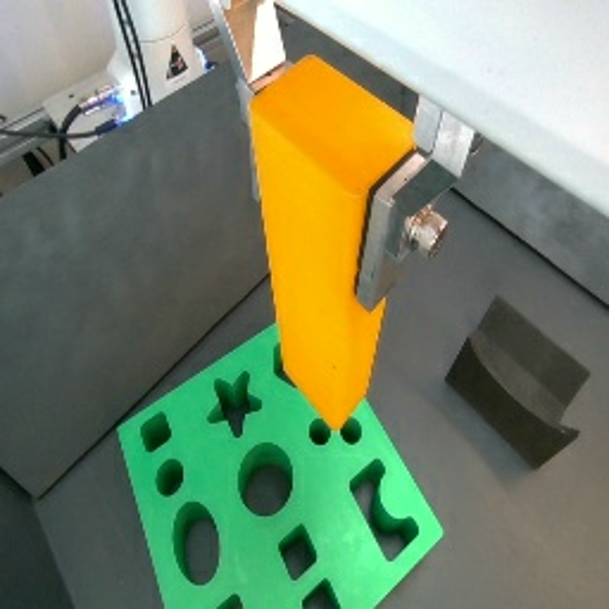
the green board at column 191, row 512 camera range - 0.363 meters
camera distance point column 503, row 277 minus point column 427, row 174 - 0.435 meters
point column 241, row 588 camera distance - 0.316 meters
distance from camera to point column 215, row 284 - 0.489 meters
